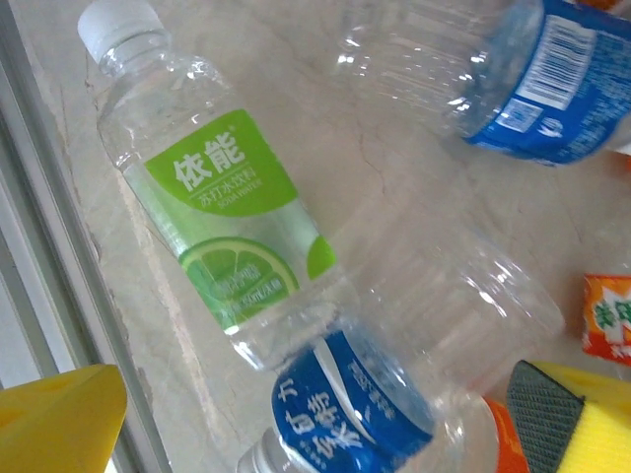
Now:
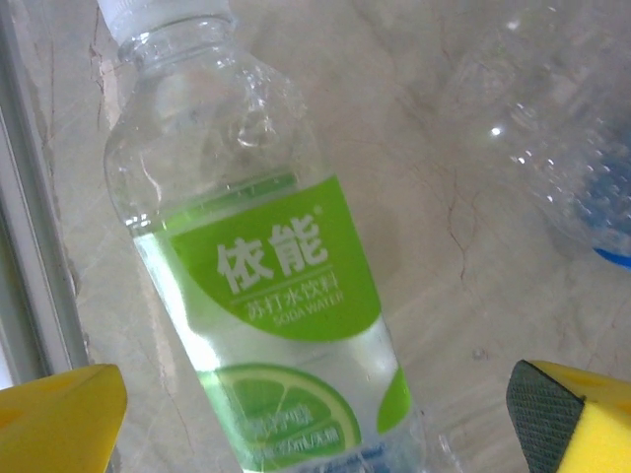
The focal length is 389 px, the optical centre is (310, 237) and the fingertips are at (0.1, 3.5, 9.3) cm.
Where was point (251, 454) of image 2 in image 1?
[225, 311]
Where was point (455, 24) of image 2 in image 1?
[329, 14]
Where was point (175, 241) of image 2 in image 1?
[147, 165]
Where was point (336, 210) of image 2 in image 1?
[245, 127]
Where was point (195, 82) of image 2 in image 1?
[146, 70]
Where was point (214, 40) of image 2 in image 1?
[155, 46]
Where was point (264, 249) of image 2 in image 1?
[203, 158]
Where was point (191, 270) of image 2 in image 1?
[160, 181]
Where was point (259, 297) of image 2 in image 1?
[206, 190]
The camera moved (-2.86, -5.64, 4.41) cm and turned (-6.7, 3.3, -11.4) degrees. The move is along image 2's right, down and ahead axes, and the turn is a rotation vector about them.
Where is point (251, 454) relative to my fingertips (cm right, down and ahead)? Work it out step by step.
In image 1: (225, 311)
Lens distortion: small
With the camera's turn undone = (225, 311) rotated by (6.7, -3.3, 11.4) degrees = (194, 245)
Parallax in y = 245 - 454 = -209 px
Pixels from centre = 245 - 237 = 8 px
Depth = (focal length · move down - pixels from centre · move ahead) / parallax = (389 · (-5.64) - 8 · 4.41) / (-209) = (-2193.96 - 35.28) / (-209) = -2229.24 / (-209) = 10.7 cm
Right of the camera = (x - centre x) · depth / focal length = (251 - 310) · 10.7 / 389 = -1.6 cm
Down from the camera = (y - centre y) · depth / focal length = (454 - 237) · 10.7 / 389 = 6.0 cm
From the fingertips = (right, down, depth) - fingertips = (-1.6, 6.0, 10.7) - (0.1, 3.5, 9.3) = (-1.7, 2.5, 1.4) cm
Between the fingers? no
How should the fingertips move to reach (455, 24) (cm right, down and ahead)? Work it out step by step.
In image 1: (329, 14)
Lens distortion: small
With the camera's turn undone = (329, 14) rotated by (6.7, -3.3, 11.4) degrees = (359, -43)
Parallax in x = 359 - 455 = -96 px
Pixels from centre = 359 - 310 = 49 px
Depth = (focal length · move right - pixels from centre · move ahead) / parallax = (389 · (-2.86) - 49 · 4.41) / (-96) = (-1112.54 - 216.09) / (-96) = -1328.63 / (-96) = 13.8 cm
Right of the camera = (x - centre x) · depth / focal length = (455 - 310) · 13.8 / 389 = 5.1 cm
Down from the camera = (y - centre y) · depth / focal length = (24 - 237) · 13.8 / 389 = -7.6 cm
From the fingertips = (right, down, depth) - fingertips = (5.1, -7.6, 13.8) - (0.1, 3.5, 9.3) = (5.0, -11.1, 4.5) cm
Between the fingers? no
